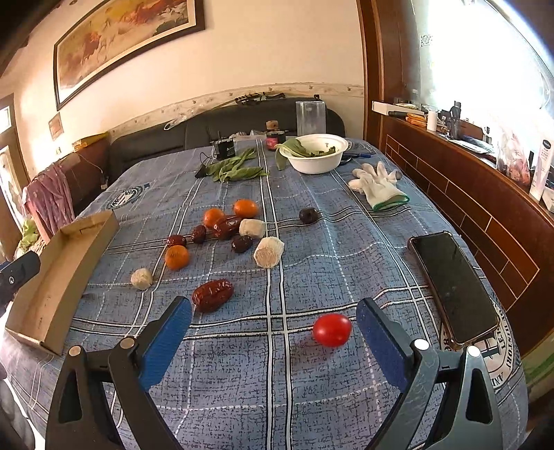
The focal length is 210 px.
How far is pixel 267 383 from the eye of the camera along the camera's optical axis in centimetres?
14.0

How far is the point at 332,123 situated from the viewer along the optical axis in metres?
1.21

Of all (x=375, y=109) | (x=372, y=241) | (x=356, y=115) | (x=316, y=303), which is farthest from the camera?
(x=356, y=115)

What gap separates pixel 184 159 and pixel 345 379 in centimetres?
71.9

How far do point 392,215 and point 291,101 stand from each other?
4.165ft

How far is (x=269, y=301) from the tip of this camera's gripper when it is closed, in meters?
0.08

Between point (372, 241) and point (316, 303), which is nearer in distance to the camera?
point (316, 303)

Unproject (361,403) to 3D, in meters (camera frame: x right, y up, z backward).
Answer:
(0.067, -0.126, -0.117)

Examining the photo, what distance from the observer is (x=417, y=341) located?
0.06 meters

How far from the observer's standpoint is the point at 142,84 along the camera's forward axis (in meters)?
1.17

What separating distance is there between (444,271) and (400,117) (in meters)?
0.87

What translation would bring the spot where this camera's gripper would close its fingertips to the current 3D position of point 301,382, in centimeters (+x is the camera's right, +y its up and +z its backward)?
(2.1, -7.6, -1.0)

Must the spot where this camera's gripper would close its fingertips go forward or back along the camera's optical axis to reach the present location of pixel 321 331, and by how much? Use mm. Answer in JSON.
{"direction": "forward", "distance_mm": 30}

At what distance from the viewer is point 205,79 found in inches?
48.04

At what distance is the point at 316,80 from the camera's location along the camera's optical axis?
122.8cm

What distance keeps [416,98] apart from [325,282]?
4.096 feet

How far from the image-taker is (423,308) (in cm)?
17.1

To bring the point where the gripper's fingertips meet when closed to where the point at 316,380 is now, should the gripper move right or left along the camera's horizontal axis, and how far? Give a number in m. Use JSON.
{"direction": "right", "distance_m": 0.033}

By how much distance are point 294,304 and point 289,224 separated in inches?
5.26

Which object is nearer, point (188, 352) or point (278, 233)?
point (188, 352)

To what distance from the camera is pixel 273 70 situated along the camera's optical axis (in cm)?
119.3

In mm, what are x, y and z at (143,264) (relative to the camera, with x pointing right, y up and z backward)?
(-186, -37, -263)

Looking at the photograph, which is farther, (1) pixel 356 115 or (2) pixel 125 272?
(1) pixel 356 115

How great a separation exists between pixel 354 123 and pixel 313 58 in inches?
23.89

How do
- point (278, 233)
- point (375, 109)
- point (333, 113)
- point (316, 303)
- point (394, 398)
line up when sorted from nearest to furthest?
point (394, 398) → point (316, 303) → point (278, 233) → point (375, 109) → point (333, 113)

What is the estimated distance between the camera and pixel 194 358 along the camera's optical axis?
0.527ft

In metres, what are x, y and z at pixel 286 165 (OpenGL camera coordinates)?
(0.031, 0.172, -0.479)
